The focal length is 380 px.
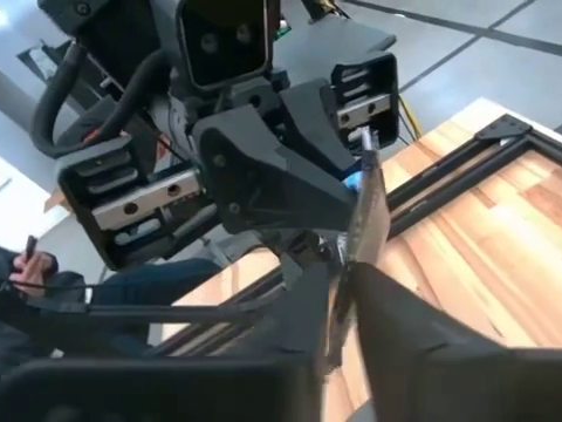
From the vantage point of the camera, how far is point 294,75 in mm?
916

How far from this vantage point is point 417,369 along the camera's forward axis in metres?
0.062

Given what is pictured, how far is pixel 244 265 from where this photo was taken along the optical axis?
0.754m

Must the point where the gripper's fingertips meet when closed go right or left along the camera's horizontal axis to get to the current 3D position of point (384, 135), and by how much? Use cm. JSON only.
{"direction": "right", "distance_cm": 4.8}

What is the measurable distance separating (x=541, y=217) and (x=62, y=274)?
142.6 centimetres

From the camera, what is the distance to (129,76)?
0.227 metres

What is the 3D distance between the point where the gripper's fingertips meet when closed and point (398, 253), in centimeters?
47.1

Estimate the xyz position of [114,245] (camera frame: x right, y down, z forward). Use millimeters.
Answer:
(-78, 16, 183)

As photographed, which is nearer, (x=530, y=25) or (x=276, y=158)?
(x=276, y=158)

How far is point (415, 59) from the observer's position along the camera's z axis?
281.7cm

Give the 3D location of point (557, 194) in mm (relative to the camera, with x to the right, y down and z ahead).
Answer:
(354, -22, 458)

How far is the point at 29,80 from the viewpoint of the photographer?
5166 millimetres

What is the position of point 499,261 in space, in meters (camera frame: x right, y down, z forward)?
(0.269, 0.063, 0.447)

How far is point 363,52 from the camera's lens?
2.483 ft

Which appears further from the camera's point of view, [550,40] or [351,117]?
[550,40]

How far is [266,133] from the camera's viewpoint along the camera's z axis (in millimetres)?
168

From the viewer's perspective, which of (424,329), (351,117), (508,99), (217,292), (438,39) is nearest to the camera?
(424,329)

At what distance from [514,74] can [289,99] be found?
235.3 centimetres

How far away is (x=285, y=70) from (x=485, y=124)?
0.534m

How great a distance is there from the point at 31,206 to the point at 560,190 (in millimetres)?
5716

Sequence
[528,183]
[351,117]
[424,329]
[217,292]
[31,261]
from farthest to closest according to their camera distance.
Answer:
[31,261] → [217,292] → [528,183] → [351,117] → [424,329]

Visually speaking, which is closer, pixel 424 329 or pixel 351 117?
pixel 424 329

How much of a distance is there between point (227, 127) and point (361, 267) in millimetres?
95

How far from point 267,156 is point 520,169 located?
1.644 ft

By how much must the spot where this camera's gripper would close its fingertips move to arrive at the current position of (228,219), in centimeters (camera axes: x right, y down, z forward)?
(-4.3, -1.5, 7.6)

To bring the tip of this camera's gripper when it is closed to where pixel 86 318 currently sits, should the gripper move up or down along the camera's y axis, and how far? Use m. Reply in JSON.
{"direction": "down", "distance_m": 0.134}

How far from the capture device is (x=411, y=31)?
3.186 metres
